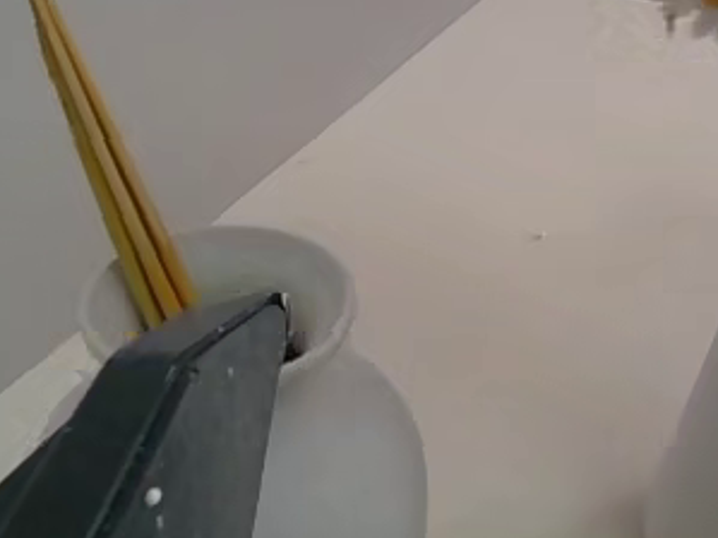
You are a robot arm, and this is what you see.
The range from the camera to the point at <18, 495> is 0.068 metres.
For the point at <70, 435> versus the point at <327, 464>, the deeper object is the point at <327, 464>.
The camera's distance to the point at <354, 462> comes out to 0.177 metres.
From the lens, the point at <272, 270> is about 0.183 metres away.
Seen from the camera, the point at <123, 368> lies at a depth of 0.080 metres.
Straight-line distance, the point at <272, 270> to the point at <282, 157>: 0.339 metres.
